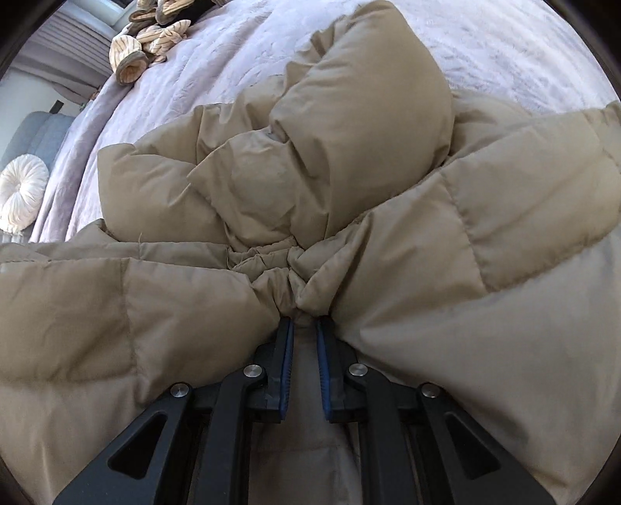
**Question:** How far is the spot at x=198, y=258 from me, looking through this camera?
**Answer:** The depth is 10.8 centimetres.

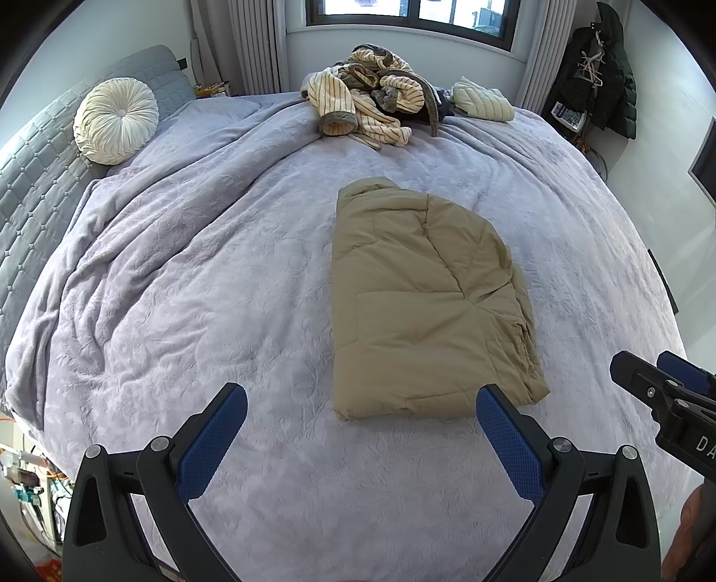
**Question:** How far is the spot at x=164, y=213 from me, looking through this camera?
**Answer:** The depth is 46.9 centimetres.

